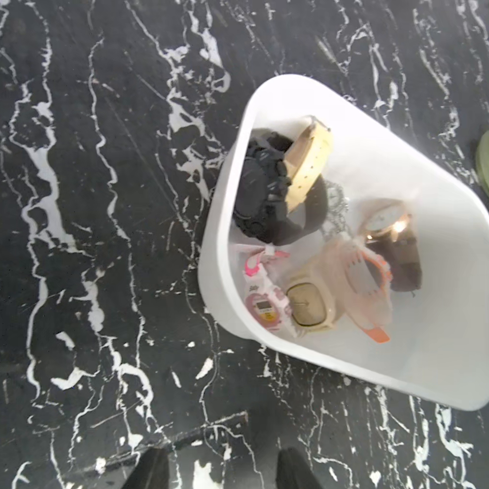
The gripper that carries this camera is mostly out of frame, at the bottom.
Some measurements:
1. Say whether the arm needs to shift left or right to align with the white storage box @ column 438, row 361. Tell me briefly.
Should be right.
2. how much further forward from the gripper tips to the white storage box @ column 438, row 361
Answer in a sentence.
I'd say 0.153 metres.
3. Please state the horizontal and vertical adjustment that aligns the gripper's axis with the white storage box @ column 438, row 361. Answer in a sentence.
Move 0.179 metres to the right and 0.093 metres down.
